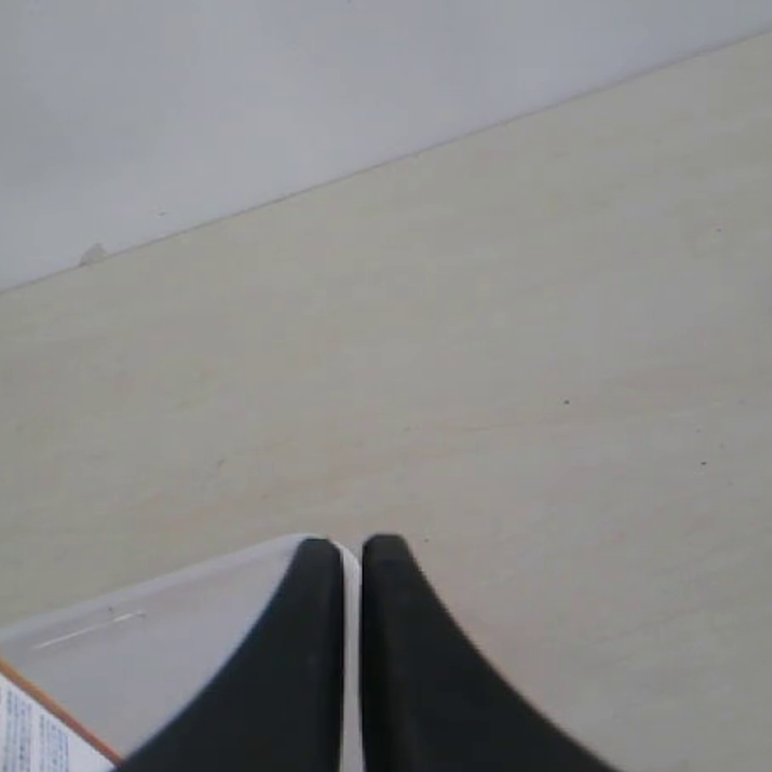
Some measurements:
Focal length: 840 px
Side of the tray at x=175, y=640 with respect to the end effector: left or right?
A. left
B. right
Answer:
A.
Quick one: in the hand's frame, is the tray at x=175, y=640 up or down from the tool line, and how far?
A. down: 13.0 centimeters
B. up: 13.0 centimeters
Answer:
A.
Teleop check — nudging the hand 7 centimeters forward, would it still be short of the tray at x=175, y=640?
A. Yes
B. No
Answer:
A.
